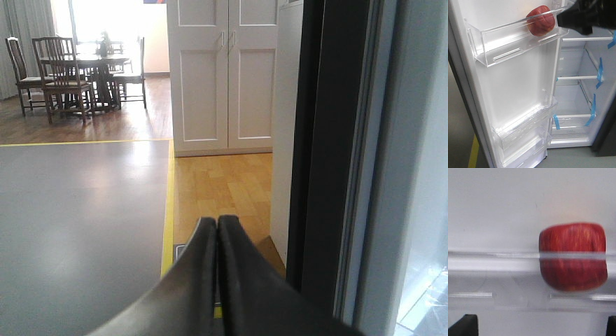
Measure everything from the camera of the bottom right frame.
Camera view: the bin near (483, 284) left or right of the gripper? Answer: left
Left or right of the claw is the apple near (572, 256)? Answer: right
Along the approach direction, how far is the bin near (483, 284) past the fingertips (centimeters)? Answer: 16.8 cm
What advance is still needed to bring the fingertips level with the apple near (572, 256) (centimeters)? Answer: 8.6 cm
